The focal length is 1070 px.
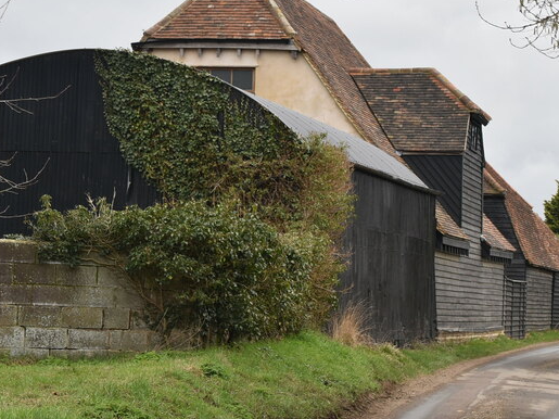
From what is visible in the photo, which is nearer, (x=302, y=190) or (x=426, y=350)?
(x=302, y=190)

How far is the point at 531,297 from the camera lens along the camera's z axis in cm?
4396

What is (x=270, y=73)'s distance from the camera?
29.3 m

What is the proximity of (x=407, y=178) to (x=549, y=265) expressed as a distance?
21942 mm

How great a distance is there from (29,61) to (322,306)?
711cm

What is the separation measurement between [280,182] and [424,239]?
29.9 ft

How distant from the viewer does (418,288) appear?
26766 mm

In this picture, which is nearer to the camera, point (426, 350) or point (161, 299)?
point (161, 299)

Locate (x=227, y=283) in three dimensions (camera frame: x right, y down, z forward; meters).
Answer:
(-0.70, 1.00, 14.59)

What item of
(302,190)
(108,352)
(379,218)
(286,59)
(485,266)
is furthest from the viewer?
(485,266)

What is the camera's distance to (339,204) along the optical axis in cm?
1987

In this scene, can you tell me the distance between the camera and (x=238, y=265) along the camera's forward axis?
14847 mm

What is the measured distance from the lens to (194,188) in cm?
1915

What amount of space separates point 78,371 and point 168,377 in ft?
4.04

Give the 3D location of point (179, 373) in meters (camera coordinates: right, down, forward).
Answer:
(-1.10, 1.81, 11.99)

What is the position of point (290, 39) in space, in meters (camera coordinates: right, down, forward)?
(0.29, -4.63, 28.98)

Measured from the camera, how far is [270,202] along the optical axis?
62.3ft

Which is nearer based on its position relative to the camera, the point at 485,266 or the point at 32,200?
the point at 32,200

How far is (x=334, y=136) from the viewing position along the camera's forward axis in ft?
77.7

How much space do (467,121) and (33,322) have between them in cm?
1959

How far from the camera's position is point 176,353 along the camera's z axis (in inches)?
549

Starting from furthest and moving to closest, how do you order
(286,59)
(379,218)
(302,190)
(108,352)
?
(286,59) → (379,218) → (302,190) → (108,352)

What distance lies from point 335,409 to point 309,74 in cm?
1595
